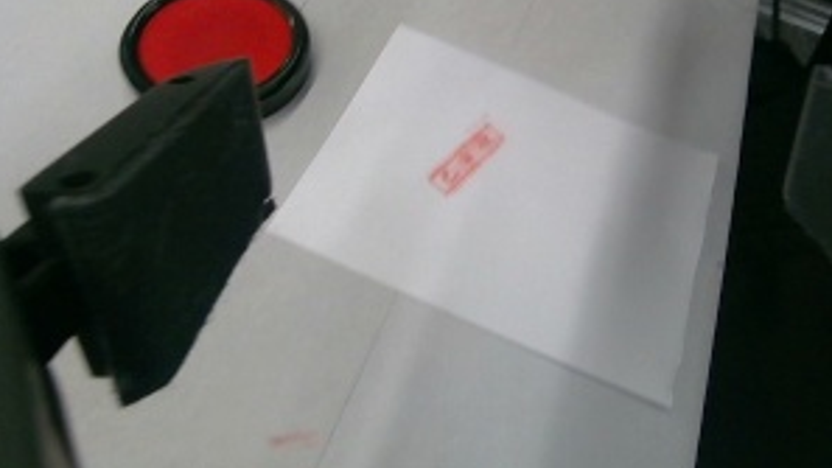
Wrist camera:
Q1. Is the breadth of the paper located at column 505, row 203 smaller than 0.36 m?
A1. yep

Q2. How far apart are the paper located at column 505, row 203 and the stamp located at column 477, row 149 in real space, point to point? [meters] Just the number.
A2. 0.025

